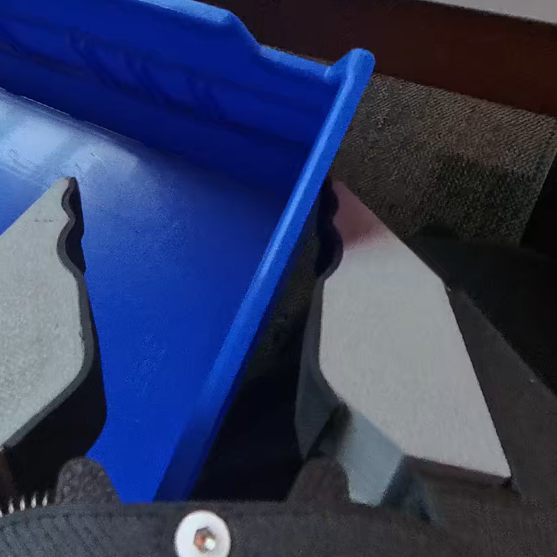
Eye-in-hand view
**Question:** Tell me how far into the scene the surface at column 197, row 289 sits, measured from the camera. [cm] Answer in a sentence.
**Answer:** From the viewpoint of this photo, the surface at column 197, row 289 is 17.3 cm away.

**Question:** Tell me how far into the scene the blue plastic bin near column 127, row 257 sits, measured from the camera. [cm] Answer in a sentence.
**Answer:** From the viewpoint of this photo, the blue plastic bin near column 127, row 257 is 17.8 cm away.

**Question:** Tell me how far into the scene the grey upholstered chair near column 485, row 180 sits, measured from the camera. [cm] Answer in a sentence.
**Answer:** From the viewpoint of this photo, the grey upholstered chair near column 485, row 180 is 82.5 cm away.

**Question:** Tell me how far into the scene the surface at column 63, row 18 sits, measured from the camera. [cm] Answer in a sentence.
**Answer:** From the viewpoint of this photo, the surface at column 63, row 18 is 12.2 cm away.

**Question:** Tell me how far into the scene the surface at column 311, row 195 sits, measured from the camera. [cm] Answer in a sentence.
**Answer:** From the viewpoint of this photo, the surface at column 311, row 195 is 9.7 cm away.

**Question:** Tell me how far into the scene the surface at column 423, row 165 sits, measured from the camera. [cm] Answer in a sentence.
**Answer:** From the viewpoint of this photo, the surface at column 423, row 165 is 84.1 cm away.

